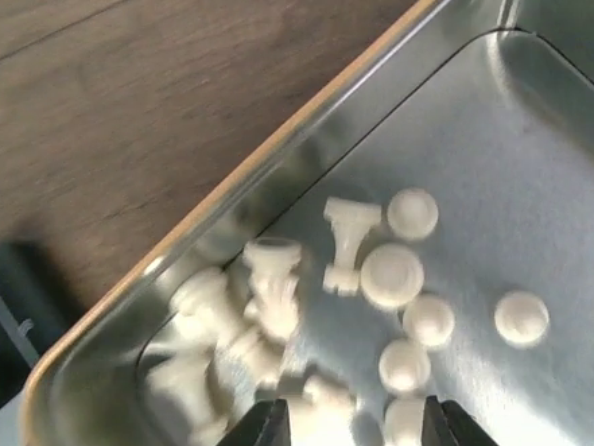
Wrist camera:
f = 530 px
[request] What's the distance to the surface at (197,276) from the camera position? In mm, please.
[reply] 163 mm
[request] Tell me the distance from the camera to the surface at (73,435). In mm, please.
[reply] 141 mm
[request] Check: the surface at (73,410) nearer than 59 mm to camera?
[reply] nope
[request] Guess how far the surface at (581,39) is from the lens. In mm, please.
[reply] 145 mm
